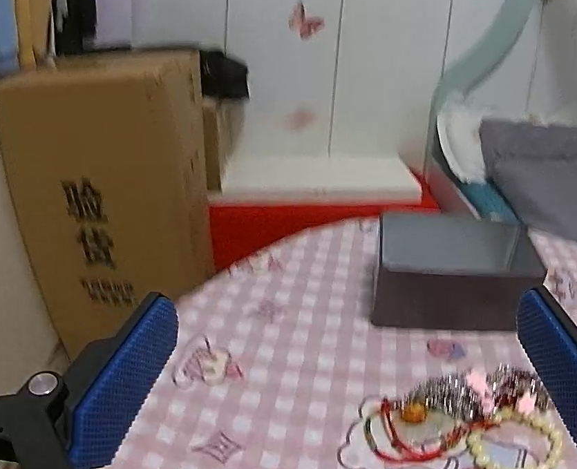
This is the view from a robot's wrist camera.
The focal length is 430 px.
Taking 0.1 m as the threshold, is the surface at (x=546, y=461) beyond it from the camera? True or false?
True.
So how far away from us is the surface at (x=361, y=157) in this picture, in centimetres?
152 cm.
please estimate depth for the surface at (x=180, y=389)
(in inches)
12 in.
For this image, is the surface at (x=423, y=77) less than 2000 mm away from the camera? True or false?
True.
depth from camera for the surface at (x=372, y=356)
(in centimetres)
33 cm.
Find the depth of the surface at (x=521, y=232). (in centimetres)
37 cm.
